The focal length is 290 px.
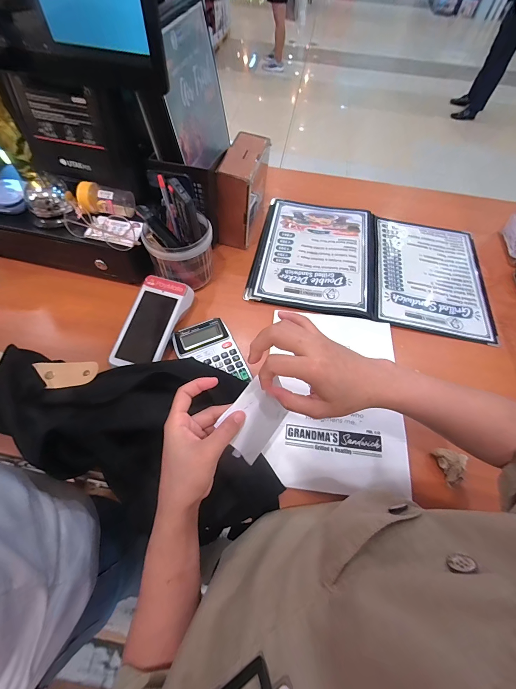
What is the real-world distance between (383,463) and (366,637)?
271mm

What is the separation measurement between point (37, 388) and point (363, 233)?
665mm

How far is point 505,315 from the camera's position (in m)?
0.561

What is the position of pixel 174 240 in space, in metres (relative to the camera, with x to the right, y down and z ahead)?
(-0.130, -0.161, 0.453)

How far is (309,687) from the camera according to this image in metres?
0.158

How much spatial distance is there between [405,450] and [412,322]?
24.2cm

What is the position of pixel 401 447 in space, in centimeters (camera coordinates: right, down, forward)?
(20.5, 14.7, 41.8)

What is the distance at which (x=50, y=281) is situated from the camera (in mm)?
543

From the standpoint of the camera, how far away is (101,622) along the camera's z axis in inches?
17.08

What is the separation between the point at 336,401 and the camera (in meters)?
0.258

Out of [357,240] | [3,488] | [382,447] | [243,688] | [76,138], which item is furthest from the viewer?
[357,240]

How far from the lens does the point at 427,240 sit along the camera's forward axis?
666 millimetres

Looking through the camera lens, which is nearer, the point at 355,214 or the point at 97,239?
the point at 97,239

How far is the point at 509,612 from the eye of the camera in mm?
166

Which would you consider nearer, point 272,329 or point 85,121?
point 272,329

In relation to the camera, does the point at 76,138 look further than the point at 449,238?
No

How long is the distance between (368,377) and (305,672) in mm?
200

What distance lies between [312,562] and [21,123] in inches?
28.47

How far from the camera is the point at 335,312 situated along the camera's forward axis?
0.536 meters

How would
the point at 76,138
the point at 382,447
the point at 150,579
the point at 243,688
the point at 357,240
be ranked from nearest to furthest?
1. the point at 243,688
2. the point at 150,579
3. the point at 382,447
4. the point at 76,138
5. the point at 357,240

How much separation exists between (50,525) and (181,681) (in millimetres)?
254

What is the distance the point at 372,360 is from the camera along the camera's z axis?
0.285 meters

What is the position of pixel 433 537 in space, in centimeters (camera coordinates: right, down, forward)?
(13.8, 15.2, 22.9)
